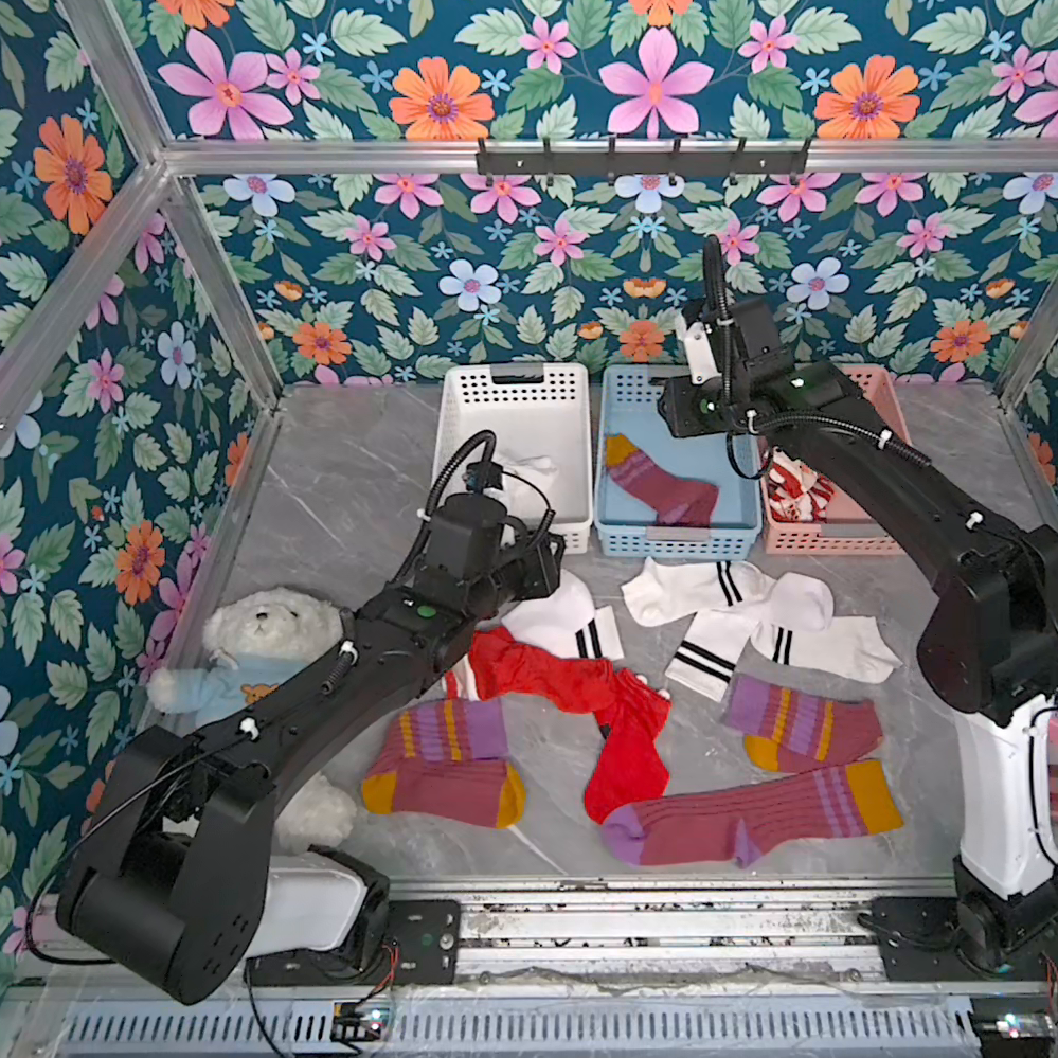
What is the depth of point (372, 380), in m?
1.25
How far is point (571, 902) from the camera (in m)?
0.78
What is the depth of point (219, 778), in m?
0.45
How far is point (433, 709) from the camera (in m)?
0.89
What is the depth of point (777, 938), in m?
0.76
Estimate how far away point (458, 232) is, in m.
1.05
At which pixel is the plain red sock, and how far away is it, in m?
(630, 768), 0.855 m
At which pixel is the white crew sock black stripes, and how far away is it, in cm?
(704, 661), 93.6 cm
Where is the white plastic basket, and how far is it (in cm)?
(532, 425), 117.4 cm
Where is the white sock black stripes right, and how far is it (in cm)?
(665, 591), 99.9 cm
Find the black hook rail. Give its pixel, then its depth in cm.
(487, 163), 93.4 cm
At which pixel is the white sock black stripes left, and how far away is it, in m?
(567, 623), 0.969 m
